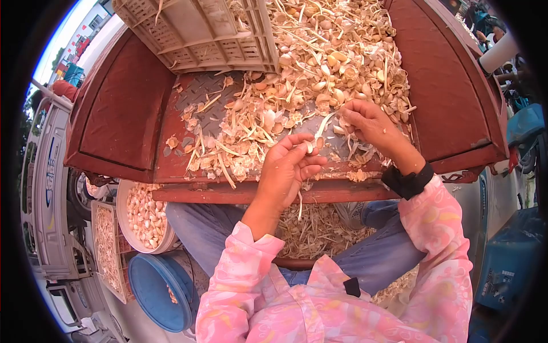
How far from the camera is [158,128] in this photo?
13.13 inches

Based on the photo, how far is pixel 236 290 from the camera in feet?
0.74

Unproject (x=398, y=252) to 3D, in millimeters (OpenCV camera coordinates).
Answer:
(220, 144, 254)

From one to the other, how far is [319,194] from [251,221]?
0.15 m

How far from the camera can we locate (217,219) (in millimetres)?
410

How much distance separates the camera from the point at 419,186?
0.20 m

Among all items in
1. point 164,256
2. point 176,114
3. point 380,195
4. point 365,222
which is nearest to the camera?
point 380,195

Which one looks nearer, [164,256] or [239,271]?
[239,271]

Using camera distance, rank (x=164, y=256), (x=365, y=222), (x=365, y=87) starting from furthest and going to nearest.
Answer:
(x=365, y=222) > (x=164, y=256) > (x=365, y=87)

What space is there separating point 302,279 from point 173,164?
382 millimetres

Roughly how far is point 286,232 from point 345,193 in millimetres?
404

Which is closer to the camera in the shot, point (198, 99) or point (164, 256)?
point (198, 99)

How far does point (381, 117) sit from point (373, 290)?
35.2cm

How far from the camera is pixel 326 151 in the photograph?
0.32m

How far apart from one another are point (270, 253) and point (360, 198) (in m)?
0.20

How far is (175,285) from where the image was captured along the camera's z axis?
36.1 cm

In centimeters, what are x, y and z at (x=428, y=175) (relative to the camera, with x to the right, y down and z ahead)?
(21.5, -0.1, 19.0)

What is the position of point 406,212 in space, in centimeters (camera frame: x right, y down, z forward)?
(20.5, 5.9, 23.3)

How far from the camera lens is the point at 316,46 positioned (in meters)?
0.29

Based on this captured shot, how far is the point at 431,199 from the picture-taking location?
188 mm

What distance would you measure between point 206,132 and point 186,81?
18.9 cm

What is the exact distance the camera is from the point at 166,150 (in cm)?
33.8

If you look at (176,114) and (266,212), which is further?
(176,114)
